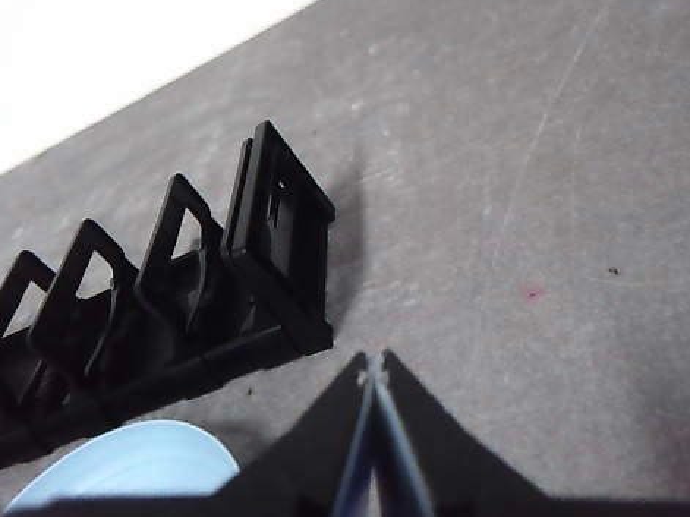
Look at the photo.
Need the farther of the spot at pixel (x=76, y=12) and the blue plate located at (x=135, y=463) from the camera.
the spot at pixel (x=76, y=12)
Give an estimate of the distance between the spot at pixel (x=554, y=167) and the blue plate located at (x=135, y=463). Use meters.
~0.270 metres
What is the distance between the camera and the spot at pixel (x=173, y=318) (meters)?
~0.354 metres
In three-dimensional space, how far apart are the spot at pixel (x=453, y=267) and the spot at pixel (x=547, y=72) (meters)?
~0.159 metres
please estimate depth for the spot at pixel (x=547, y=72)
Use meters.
~0.410 metres
